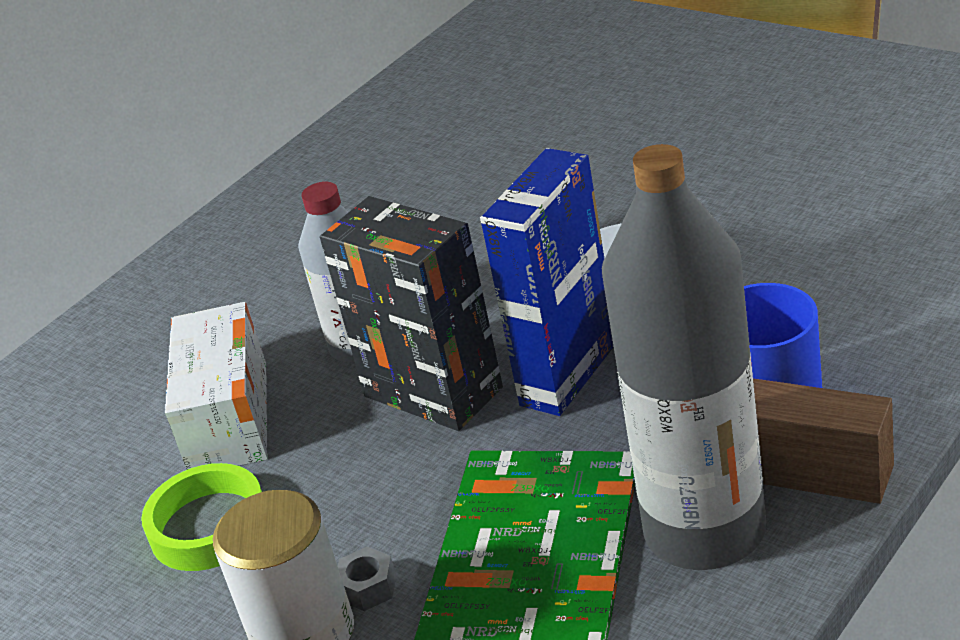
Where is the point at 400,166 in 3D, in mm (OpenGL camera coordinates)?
(-80, 155, -1638)

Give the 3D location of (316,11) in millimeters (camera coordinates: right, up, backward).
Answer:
(-376, 710, -3729)

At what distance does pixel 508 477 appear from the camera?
4.019 ft

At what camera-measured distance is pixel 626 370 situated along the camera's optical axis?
1.049 meters

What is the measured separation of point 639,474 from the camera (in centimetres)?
110.7

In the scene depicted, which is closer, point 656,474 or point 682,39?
point 656,474

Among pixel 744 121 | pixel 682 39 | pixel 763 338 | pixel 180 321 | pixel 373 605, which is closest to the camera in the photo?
pixel 373 605

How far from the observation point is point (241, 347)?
4.322 ft

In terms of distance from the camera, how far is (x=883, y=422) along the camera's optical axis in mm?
1121

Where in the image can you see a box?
[550,279]

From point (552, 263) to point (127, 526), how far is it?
1.287 feet

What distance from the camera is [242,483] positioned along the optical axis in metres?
1.261

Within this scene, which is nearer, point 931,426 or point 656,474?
point 656,474

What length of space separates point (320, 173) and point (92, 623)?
0.607 meters

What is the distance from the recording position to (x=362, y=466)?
1.279 m

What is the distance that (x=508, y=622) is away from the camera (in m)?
1.108

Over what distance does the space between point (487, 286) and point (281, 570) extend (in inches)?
17.90

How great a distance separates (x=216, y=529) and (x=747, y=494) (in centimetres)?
36.0
